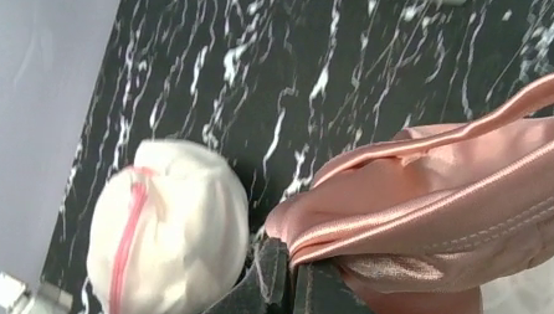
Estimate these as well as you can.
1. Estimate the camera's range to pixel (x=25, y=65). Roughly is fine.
71 centimeters
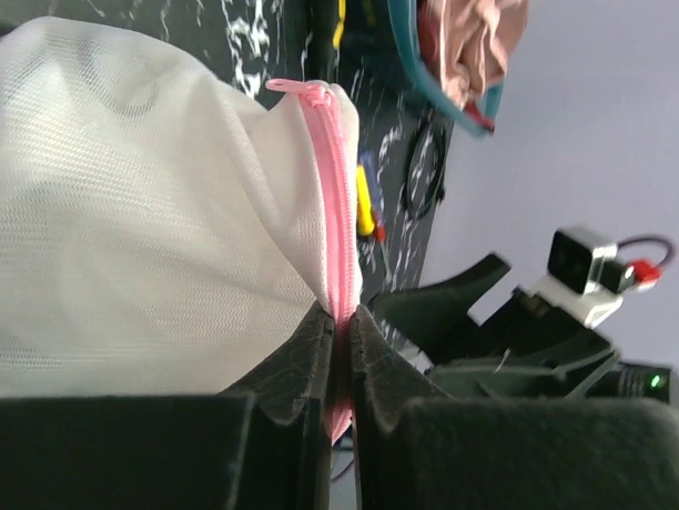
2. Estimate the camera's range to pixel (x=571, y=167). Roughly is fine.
74 centimeters
